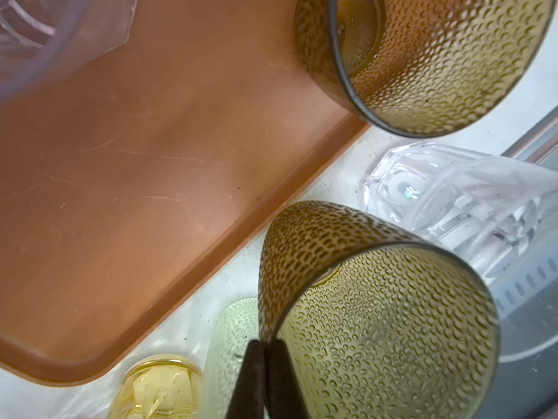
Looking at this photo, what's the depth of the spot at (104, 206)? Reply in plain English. That's 16.3 cm.
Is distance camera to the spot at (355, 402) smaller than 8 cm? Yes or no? No.
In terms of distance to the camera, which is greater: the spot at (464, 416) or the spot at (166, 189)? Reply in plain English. The spot at (166, 189), it's more distant.
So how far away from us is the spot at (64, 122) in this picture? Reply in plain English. It's about 14.2 cm away.
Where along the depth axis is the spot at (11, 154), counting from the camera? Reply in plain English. The depth is 14.2 cm.
